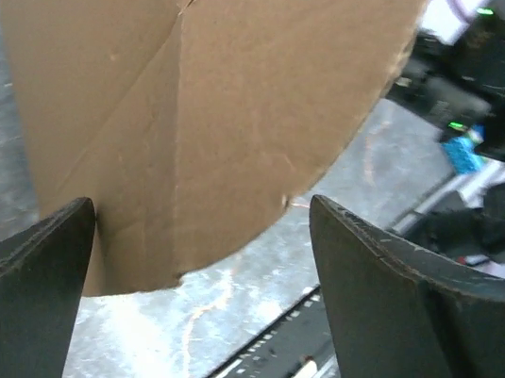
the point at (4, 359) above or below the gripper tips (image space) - below
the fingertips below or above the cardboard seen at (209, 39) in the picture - below
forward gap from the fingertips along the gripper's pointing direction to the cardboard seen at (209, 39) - 2 cm
